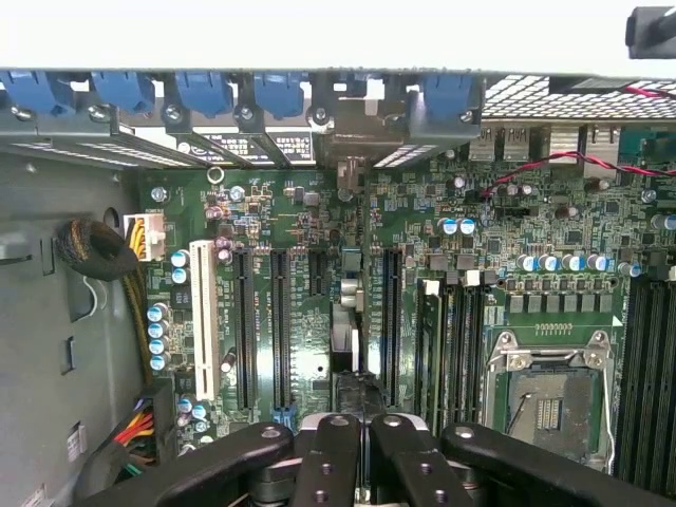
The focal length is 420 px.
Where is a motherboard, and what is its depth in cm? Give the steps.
Location: (477, 293)
Edge pixels: (148, 279), (630, 300)
Apparent span = sqrt((630 - 148)**2 + (300 - 279)**2) = 482 px
Real span ~ 27.4 cm
Depth = focal length * real span / apparent span = 420 * 27.4 / 482 = 23.9 cm
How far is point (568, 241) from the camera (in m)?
0.233
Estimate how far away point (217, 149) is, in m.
0.155
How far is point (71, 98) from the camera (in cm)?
10.8
